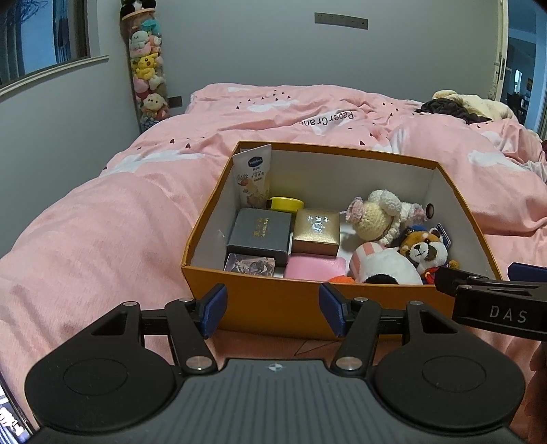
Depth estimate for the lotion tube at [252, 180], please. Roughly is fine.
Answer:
Roughly 34 centimeters from the viewpoint.
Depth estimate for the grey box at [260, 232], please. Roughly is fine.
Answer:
Roughly 32 centimeters from the viewpoint.
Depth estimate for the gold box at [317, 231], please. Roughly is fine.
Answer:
Roughly 31 centimeters from the viewpoint.
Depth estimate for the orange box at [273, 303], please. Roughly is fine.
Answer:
Roughly 21 centimeters from the viewpoint.
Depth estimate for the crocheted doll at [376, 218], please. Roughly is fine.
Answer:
Roughly 31 centimeters from the viewpoint.
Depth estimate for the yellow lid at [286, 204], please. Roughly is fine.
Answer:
Roughly 35 centimeters from the viewpoint.
